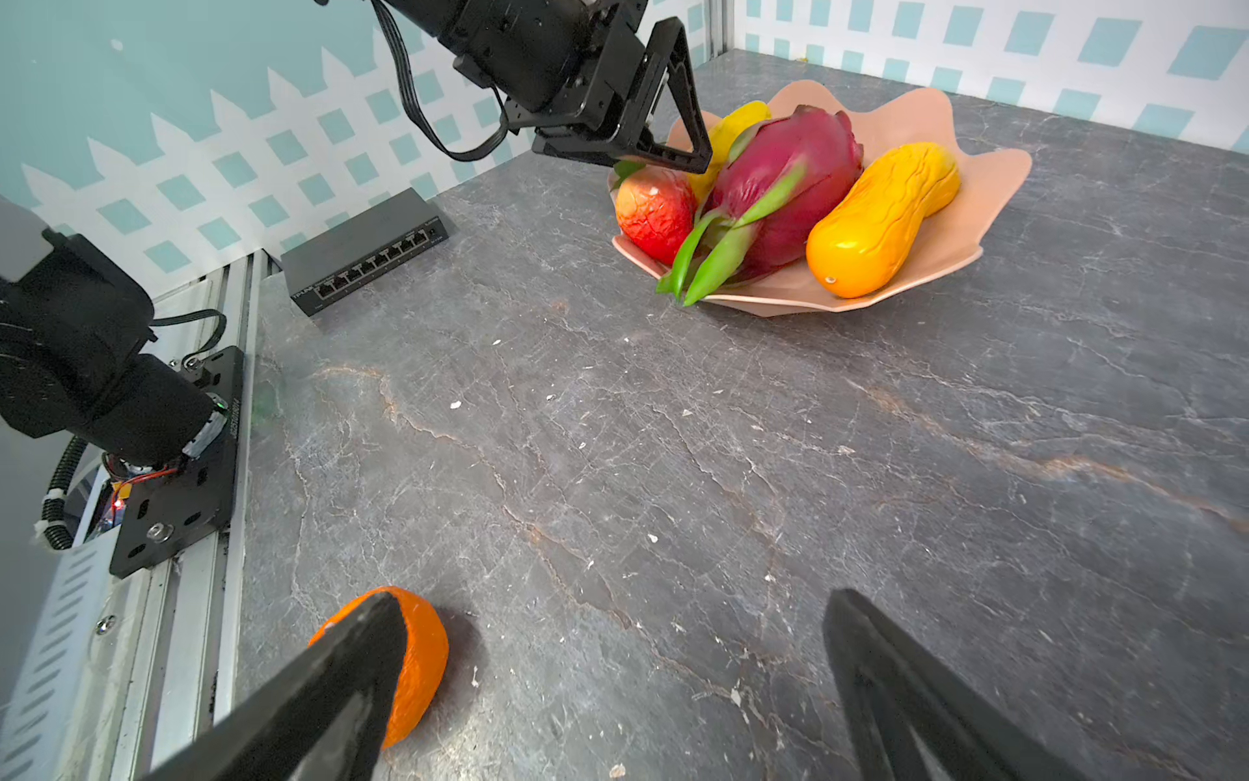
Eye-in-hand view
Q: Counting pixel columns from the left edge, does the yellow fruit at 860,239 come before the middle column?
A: no
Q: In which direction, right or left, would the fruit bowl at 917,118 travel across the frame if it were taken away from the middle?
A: right
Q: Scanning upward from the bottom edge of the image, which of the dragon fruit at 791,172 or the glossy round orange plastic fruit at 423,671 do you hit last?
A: the dragon fruit
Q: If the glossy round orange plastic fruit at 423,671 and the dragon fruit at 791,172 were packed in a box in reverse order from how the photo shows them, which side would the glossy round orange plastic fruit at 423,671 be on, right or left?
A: right
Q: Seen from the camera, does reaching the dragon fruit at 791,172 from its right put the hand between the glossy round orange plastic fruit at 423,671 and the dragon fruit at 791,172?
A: no
